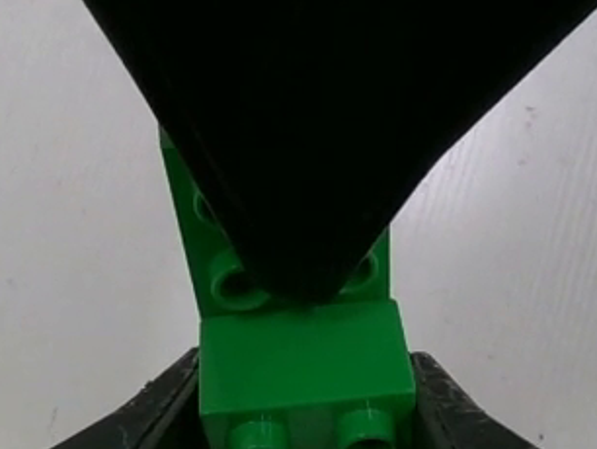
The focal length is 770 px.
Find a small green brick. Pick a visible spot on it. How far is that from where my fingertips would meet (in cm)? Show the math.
Where the fingertips would meet: at (309, 367), depth ~ 14.9 cm
Small green brick: at (305, 389), depth ~ 10.9 cm
Forward = object depth - fingertip depth = 10.9 - 14.9 = -4.0 cm
Right of the fingertips ~ 0.1 cm
Down from the fingertips ~ -0.1 cm
Total distance = sqrt(forward**2 + right**2 + down**2) = sqrt((-4.0)**2 + 0.1**2 + (-0.1)**2) = 4.0 cm
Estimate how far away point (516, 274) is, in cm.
31.8
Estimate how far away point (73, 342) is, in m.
0.348
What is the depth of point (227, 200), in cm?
9.2
